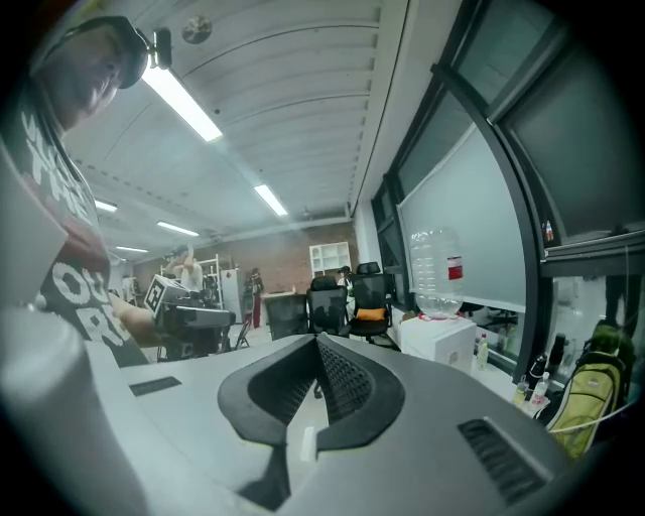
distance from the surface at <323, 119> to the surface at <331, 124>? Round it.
My estimate is 13 cm.

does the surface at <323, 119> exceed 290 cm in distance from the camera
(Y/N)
N

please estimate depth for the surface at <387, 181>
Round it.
Estimated at 212 cm.

